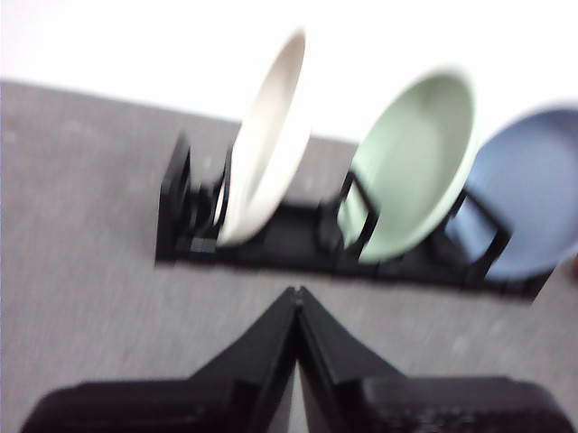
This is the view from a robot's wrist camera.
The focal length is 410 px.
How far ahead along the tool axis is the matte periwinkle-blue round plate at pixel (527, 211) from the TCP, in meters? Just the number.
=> 0.333
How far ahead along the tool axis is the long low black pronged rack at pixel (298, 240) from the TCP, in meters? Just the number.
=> 0.309
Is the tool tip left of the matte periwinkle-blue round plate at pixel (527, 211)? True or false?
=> true
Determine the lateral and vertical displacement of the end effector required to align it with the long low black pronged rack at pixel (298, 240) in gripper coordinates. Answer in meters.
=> right: 0.002, down: 0.111
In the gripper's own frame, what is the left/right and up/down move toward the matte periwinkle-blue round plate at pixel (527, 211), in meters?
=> right: 0.260, down: 0.086
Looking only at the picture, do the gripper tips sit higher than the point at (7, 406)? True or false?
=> true
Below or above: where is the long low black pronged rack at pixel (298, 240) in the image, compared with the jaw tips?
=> above
